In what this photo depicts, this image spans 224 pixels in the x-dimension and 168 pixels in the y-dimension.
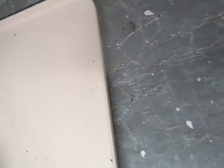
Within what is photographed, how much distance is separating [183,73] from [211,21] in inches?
1.90

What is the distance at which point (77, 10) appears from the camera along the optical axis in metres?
0.24

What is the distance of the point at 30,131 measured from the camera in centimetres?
26.9

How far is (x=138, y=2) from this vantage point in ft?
0.73

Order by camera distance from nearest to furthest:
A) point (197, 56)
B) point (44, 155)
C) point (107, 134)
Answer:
point (197, 56) < point (107, 134) < point (44, 155)

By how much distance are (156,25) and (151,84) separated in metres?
0.06

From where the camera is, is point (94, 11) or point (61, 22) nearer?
point (94, 11)

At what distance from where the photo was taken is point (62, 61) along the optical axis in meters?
0.25

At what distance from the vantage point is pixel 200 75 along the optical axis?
0.21 metres

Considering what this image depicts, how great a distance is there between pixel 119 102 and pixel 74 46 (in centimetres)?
7.9

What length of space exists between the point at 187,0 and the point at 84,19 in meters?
0.10

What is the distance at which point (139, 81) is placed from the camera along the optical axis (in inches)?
8.83

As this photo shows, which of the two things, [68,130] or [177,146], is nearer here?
[177,146]

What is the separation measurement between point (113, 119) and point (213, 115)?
8.9 cm

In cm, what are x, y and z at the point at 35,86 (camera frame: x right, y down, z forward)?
(-10.3, 0.3, 26.6)

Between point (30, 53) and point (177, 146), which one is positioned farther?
point (30, 53)

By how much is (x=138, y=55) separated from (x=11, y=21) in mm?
187

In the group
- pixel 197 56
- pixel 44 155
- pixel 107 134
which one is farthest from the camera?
pixel 44 155

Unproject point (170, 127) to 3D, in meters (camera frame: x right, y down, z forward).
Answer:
(0.050, 0.037, 0.216)

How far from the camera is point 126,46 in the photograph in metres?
0.23

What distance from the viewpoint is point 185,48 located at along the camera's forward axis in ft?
0.69

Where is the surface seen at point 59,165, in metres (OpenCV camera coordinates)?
(-0.065, 0.092, 0.253)

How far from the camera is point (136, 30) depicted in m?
0.23
